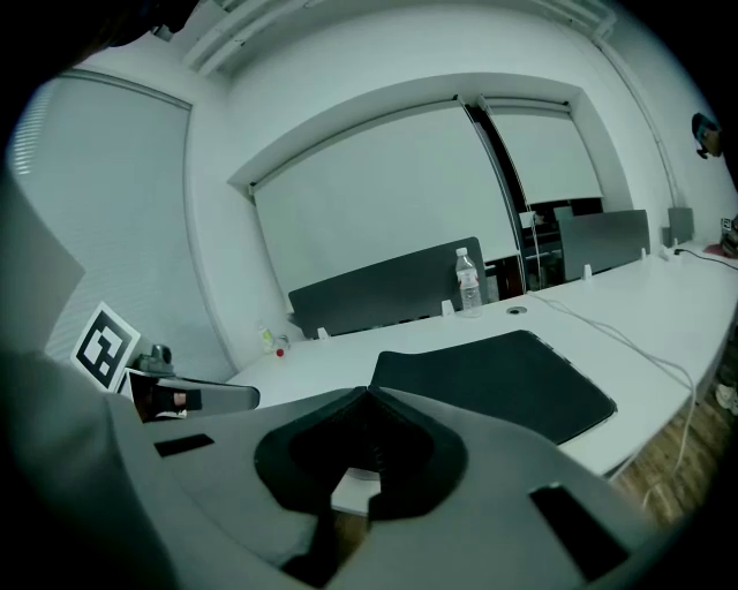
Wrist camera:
Tell me the distance between the camera and the spot at pixel 298,159. (in meters) A rough figure will do.
Answer:
0.76
Estimate depth: the spot at pixel 334,339. (in meters) A rough figure will do.
Answer:
0.72
Which lies at the greater depth: the spot at pixel 248,255 or the spot at pixel 472,207?
Answer:
spot at pixel 248,255
Where along the depth axis is the spot at pixel 439,305, counting from the camera (meters)? A rough figure will do.
Answer:
0.61
Please give distance of the spot at pixel 334,339 from the spot at pixel 248,255. (in meters) A rough figure will do.
Answer:
0.67
Looking at this photo, what's the depth of the spot at pixel 242,295 (meters)? A rough figure will do.
Answer:
0.76
Could you check if the spot at pixel 306,331 is closer to the camera than 0.4m? Answer yes or no.
Answer:
No.
